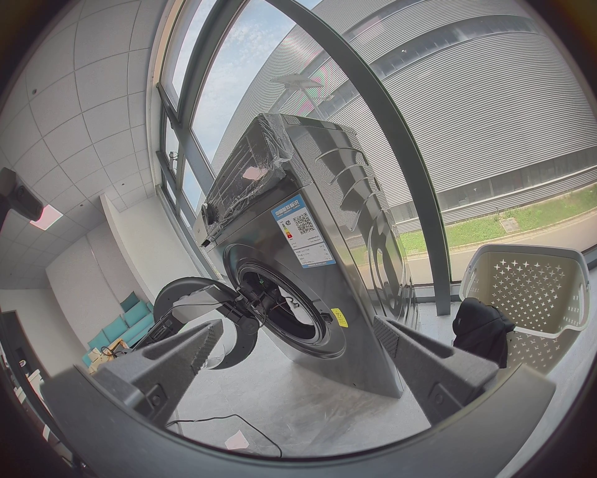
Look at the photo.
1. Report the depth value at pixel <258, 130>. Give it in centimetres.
From the viewpoint of this photo, pixel <258, 130> is 19.0 cm away.
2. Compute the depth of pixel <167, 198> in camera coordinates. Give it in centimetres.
Pixel <167, 198> sits 339.4 cm from the camera.
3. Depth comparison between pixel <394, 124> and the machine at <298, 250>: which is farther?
Between the machine at <298, 250> and pixel <394, 124>, the one that lies farther from the camera is pixel <394, 124>.
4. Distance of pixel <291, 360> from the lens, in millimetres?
Along the camera's viewing axis, pixel <291, 360> is 736 mm out.
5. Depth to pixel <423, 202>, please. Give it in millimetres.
Seen from the camera, pixel <423, 202> lies at a depth of 417 mm.
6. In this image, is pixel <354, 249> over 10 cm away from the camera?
Yep.
